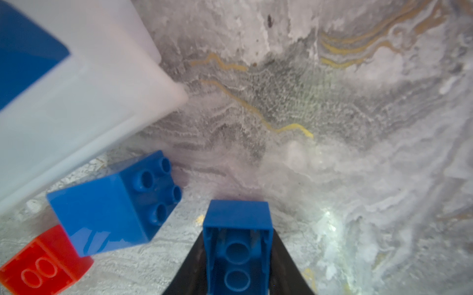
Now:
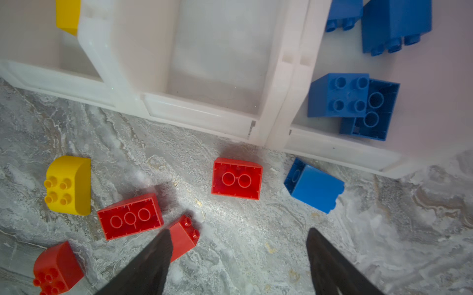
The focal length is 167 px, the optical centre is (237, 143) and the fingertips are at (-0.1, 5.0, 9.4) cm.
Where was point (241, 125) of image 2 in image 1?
out of view
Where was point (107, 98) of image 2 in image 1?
out of view
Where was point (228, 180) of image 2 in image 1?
[35, 277]
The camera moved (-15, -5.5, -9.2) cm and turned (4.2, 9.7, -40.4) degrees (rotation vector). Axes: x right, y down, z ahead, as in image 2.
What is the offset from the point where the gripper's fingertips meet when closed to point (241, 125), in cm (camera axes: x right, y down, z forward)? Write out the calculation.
In image 1: out of view, so can't triangulate
Depth by eye: about 13.9 cm
Right of the camera = (x - centre x) * depth / focal length = (241 - 237) * 13.9 / 167 = 0.3 cm
Down from the camera = (y - centre y) * depth / focal length = (125 - 143) * 13.9 / 167 = -1.5 cm
From the fingertips = (right, down, depth) - fingertips = (0.3, -1.5, 13.9) - (-0.1, 5.0, 9.4) = (0.4, -6.5, 4.5) cm
Would closing now pinch that exact spot? no
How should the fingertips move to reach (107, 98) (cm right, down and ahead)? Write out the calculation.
In image 1: out of view, so can't triangulate
Depth by eye: about 14.5 cm
Right of the camera: about -11.4 cm
Down from the camera: about -3.7 cm
From the fingertips = (right, down, depth) - fingertips = (-11.4, -3.7, 14.5) - (-0.1, 5.0, 9.4) = (-11.3, -8.7, 5.1) cm
Would closing now pinch that exact spot? no
